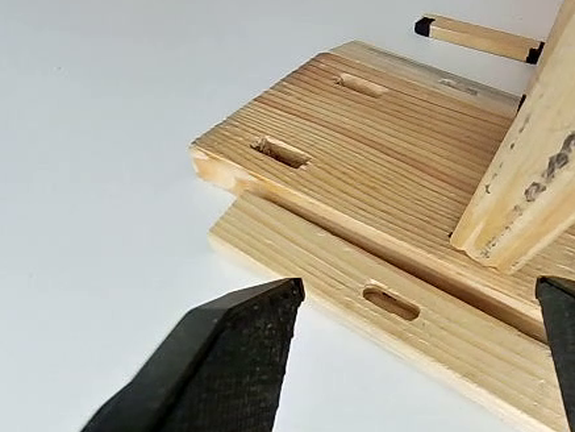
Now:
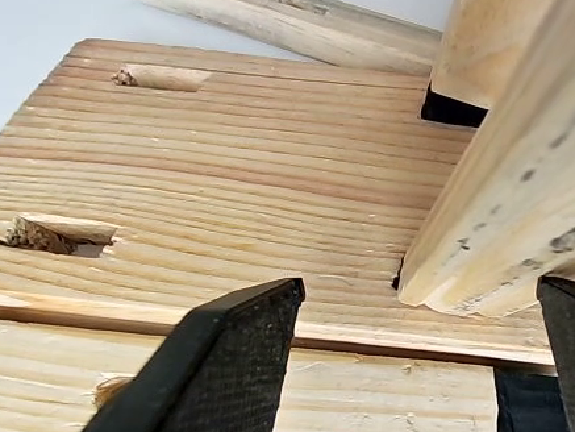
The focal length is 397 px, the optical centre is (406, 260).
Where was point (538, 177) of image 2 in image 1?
moved
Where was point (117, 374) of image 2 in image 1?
[348, 314]
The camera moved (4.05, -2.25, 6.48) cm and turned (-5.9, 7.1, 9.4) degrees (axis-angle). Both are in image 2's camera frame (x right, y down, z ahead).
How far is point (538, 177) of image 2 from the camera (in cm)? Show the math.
Match in image 1: it moved, so can't triangulate
Estimated depth ≈ 6.7 cm
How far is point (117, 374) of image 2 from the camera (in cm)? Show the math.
Match in image 1: (348, 314)
Lens distortion: small
Corrected for the turn = (348, 314) rotated by (5.9, -7.1, -9.4) degrees = (304, 287)
Shift in x = 304 − 117 = 187 px
Pixels from centre = 304 − 406 = -102 px
Depth = (focal length × move right − pixels from centre × move ahead) ÷ shift = (397 × 4.05 − (-102) × 6.48) ÷ 187 = (1607.85 − (-660.96)) ÷ 187 = 2268.81 ÷ 187 = 12.1 cm
